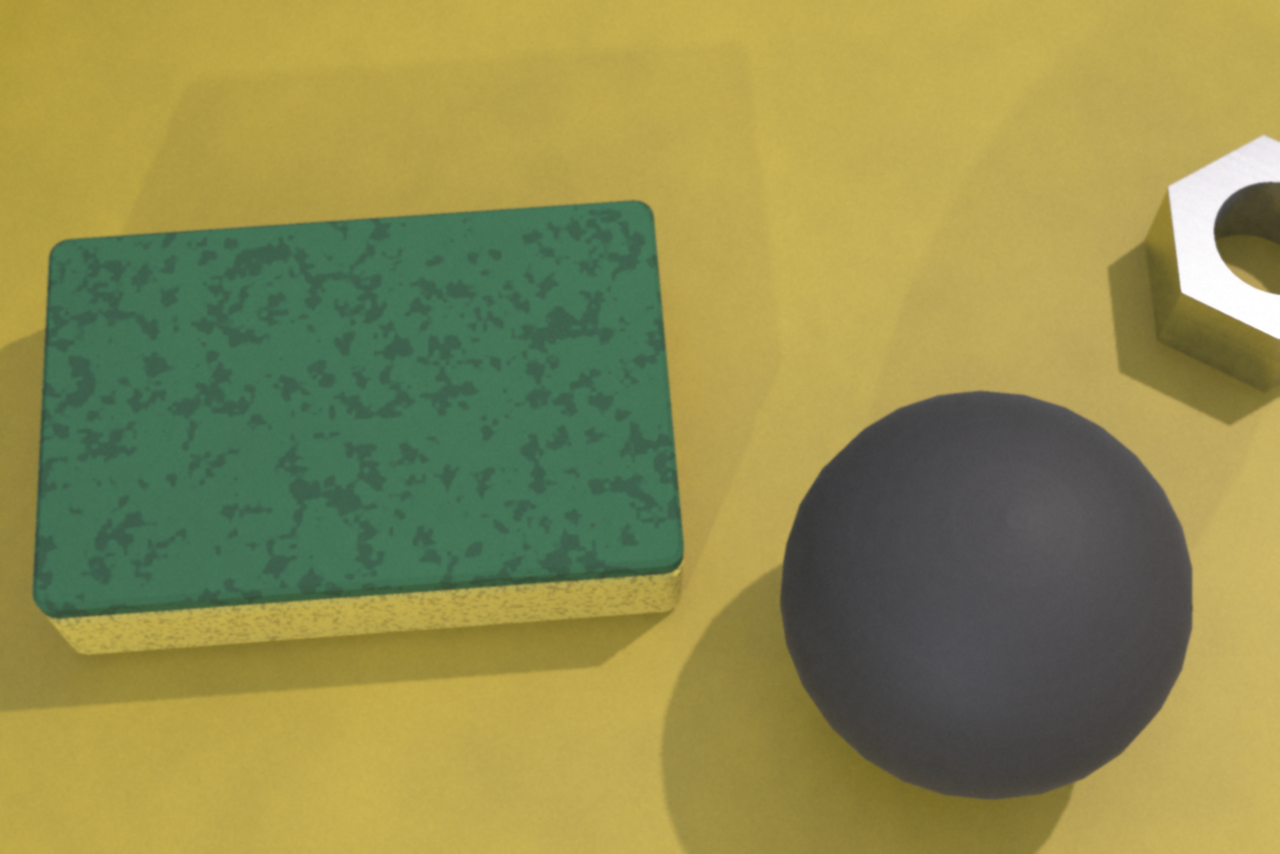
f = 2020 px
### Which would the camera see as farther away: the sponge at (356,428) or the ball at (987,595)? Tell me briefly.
The sponge is the more distant one.

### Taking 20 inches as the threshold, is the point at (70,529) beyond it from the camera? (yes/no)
no

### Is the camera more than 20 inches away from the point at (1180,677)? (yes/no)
no

